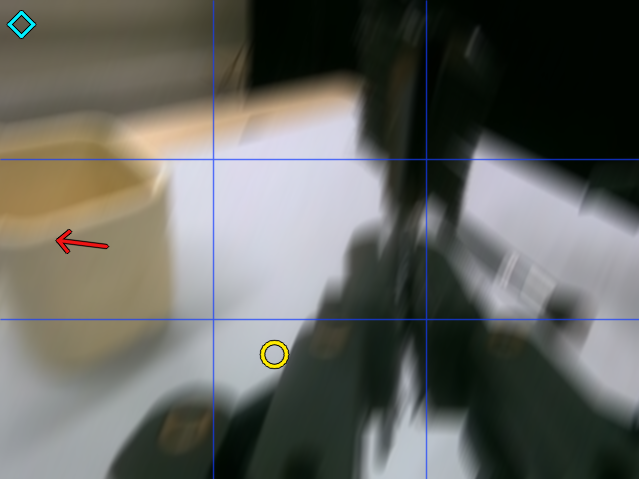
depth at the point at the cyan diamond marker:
124.6 cm
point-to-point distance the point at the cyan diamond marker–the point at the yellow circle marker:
140.1 cm
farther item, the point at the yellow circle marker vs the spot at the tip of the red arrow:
the point at the yellow circle marker
